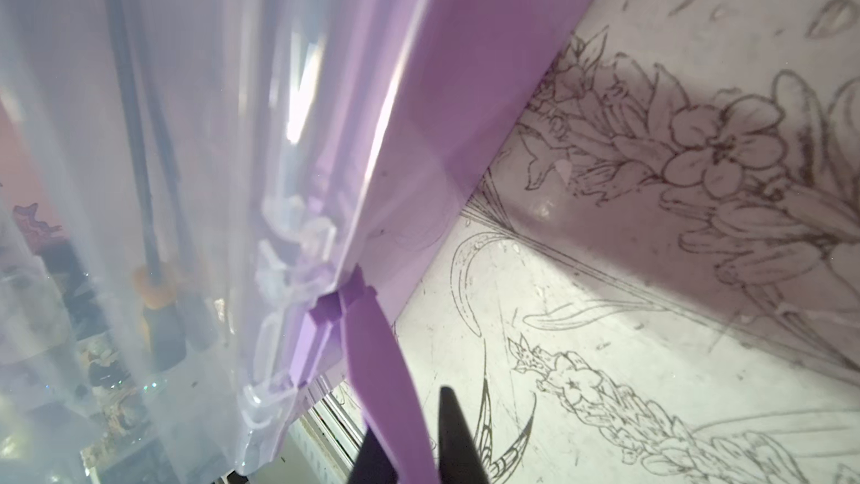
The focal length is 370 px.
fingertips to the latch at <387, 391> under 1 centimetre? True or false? false
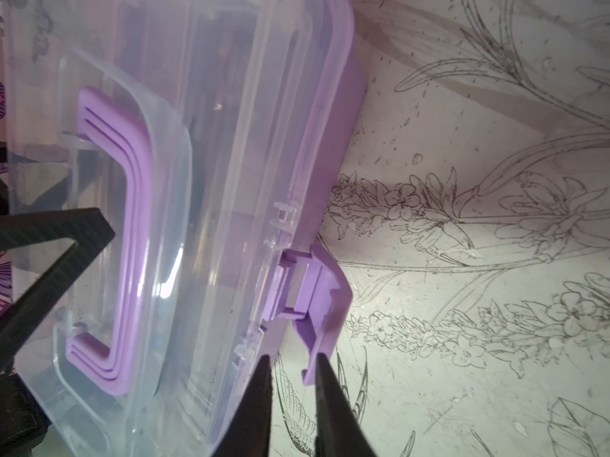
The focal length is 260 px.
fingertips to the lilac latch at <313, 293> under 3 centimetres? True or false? false
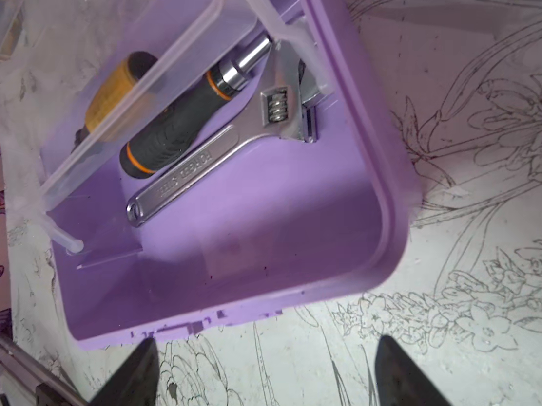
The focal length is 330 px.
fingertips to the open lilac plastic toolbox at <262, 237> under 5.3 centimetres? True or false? false
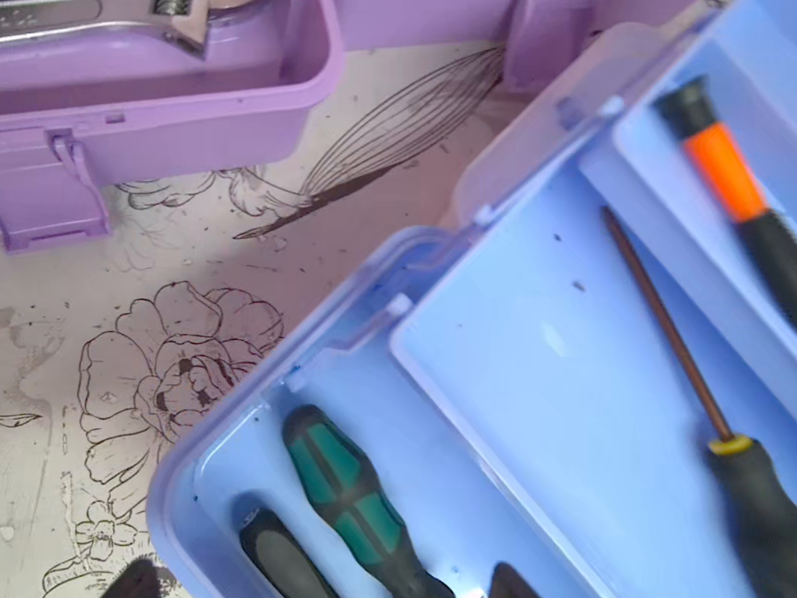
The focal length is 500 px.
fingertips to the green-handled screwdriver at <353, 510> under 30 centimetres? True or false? true
